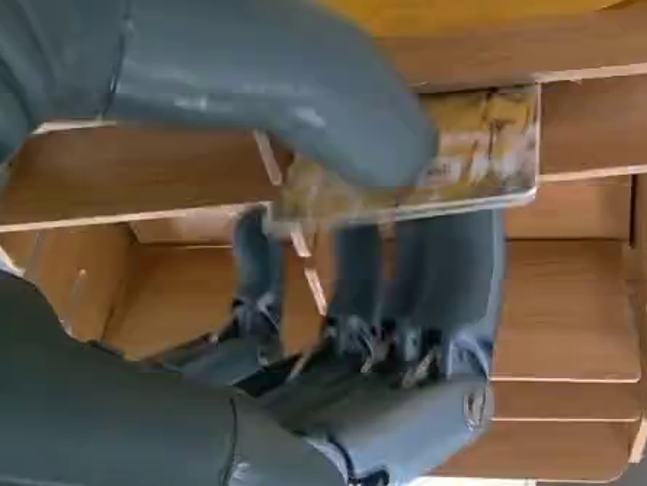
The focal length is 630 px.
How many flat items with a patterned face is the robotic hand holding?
The hand is holding one.

Say the depth of the point at [431, 12]. A rough figure will do.
15 centimeters

I need the actual distance from the point located at [455, 162] to the point at [319, 264], not the on-screen one. A rough figure will do.
8 centimeters

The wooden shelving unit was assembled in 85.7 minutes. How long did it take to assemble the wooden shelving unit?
It took 85.7 minutes to assemble.

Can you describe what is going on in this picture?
A dark grey robotic hand with jointed fingers is gripping a thin, flat item with a yellow and brown patterned face. Behind it is a light brown wooden unit with several shelves and compartments. Parts of the view are blurred.

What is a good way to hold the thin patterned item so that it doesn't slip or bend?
Pinch its flat faces firmly but gently.

The point located at [455, 162] is how far from the camera? A rough figure will do.
12 centimeters

